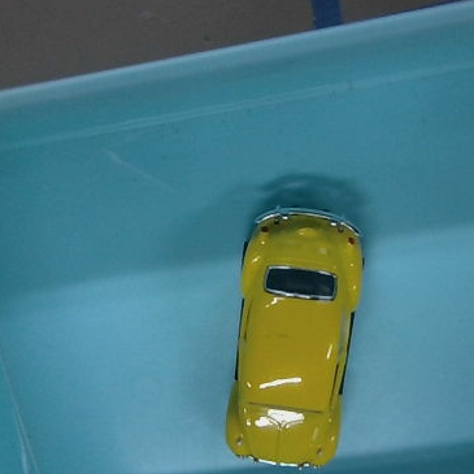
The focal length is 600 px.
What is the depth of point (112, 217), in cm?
23.7
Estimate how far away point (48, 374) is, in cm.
26.2
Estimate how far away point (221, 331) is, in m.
0.250
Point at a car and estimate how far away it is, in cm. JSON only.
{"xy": [303, 261], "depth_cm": 20.9}
